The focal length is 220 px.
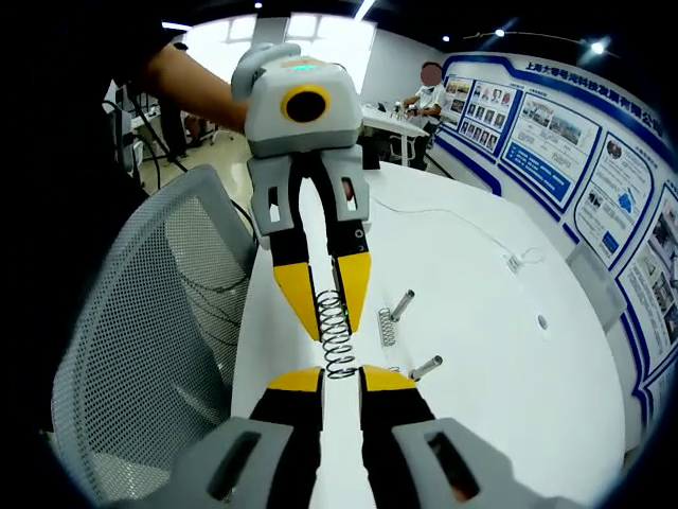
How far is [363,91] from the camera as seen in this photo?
3.460m

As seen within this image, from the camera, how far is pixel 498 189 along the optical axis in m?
2.233

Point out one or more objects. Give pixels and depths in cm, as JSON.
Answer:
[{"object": "loose spring", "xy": [387, 326], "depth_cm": 28.9}]

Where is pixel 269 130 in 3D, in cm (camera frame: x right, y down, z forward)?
(-4.6, -8.2, 11.7)

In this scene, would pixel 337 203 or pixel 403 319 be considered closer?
pixel 337 203

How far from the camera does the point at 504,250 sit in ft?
1.688

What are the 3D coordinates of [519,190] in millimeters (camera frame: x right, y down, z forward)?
(2025, -830, 1865)

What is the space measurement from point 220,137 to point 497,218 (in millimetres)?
4425

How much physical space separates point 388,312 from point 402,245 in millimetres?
167

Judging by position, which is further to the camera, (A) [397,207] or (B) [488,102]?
(B) [488,102]

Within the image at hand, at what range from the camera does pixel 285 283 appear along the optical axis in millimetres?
137

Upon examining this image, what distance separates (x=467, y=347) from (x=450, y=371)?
57 millimetres

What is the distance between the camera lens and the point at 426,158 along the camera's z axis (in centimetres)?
400.6

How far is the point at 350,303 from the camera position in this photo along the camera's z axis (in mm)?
137

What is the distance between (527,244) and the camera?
0.597 m

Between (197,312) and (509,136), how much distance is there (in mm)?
3192

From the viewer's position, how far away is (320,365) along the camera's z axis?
9.36 inches

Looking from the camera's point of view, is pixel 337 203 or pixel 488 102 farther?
pixel 488 102
